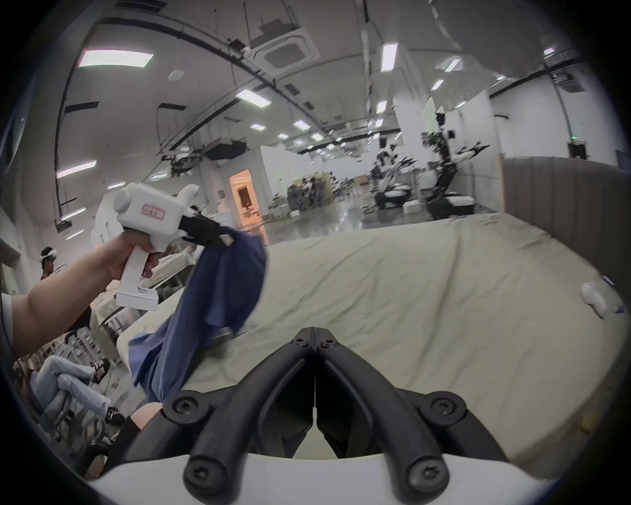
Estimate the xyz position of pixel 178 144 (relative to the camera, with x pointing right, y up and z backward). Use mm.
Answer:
(-4506, 3572, -4394)

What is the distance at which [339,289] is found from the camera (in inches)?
22.22

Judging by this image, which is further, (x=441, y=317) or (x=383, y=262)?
(x=383, y=262)

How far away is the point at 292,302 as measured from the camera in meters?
0.554

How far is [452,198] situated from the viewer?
78.09 inches

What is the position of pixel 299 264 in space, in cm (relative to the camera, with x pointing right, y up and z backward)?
(-7.1, -5.4, -84.6)

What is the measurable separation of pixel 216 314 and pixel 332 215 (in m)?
4.631

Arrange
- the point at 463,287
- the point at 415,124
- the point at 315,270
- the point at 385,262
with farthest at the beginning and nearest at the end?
the point at 415,124, the point at 315,270, the point at 385,262, the point at 463,287

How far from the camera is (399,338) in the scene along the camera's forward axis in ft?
1.068

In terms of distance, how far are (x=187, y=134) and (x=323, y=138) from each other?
219.78 inches

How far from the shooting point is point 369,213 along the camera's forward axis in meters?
3.937

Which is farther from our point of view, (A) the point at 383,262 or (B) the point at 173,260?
(B) the point at 173,260

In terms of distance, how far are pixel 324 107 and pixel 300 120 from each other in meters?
1.685

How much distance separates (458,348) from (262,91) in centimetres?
796.4

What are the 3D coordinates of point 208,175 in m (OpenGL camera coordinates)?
(-4.620, 3.326, -6.785)

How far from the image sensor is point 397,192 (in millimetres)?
3608

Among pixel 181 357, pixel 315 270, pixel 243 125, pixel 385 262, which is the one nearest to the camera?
pixel 181 357

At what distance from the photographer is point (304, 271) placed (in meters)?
0.767

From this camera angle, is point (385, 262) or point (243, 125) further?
point (243, 125)

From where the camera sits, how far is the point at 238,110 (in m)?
6.179

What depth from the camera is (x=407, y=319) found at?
14.42 inches

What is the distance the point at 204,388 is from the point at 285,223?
17.915 ft

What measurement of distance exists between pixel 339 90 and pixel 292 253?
843.5cm
